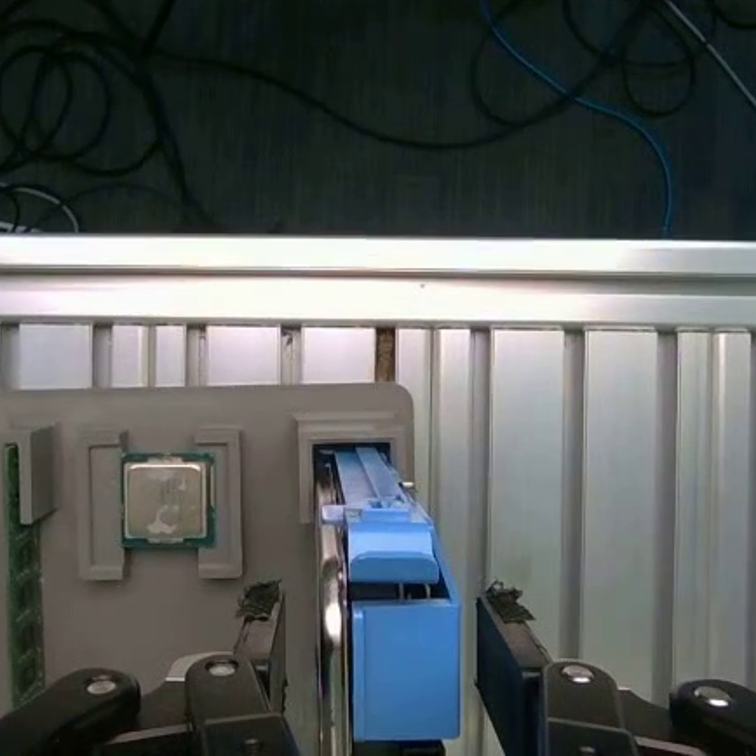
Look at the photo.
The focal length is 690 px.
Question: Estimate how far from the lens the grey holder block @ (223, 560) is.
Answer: 27.2 cm

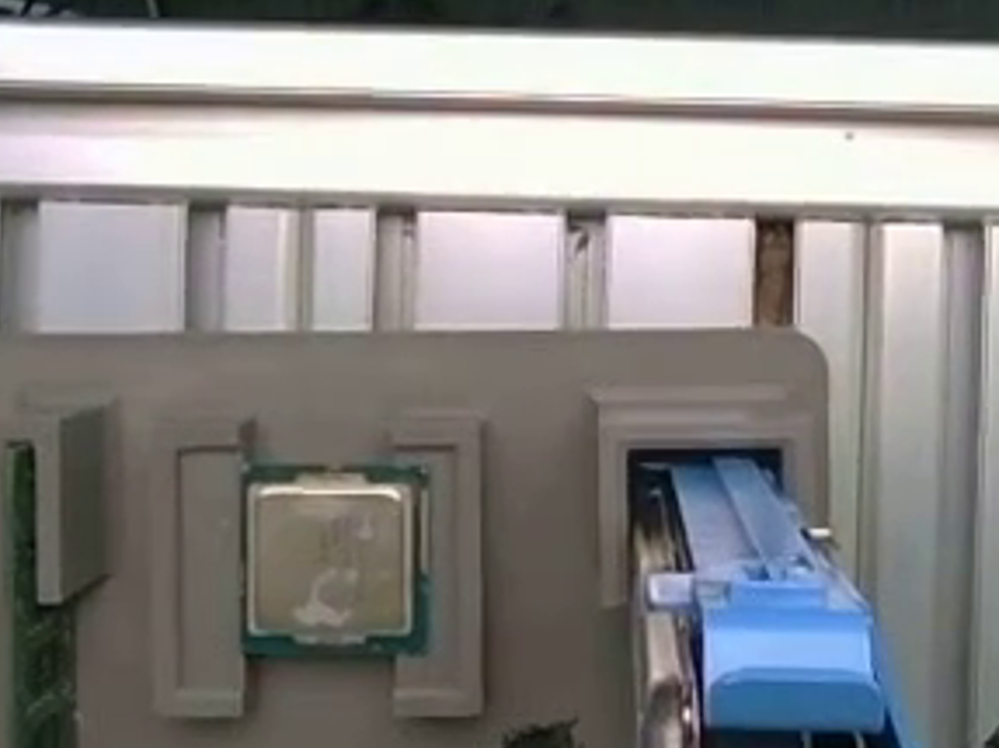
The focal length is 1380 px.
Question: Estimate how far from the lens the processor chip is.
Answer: 26.8 cm

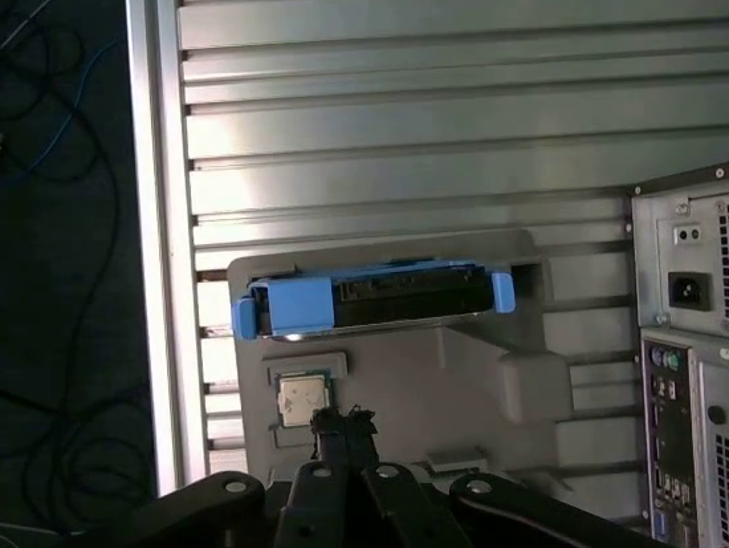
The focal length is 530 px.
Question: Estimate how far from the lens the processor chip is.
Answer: 35.0 cm

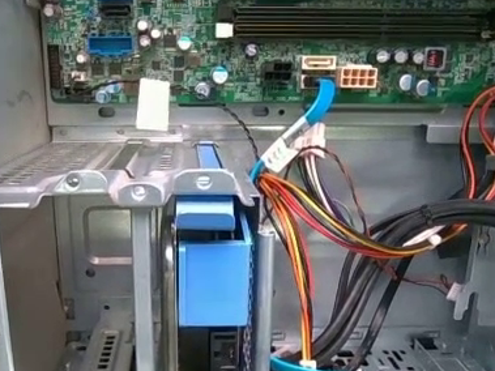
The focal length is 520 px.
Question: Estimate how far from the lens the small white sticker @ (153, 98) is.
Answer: 22.8 cm

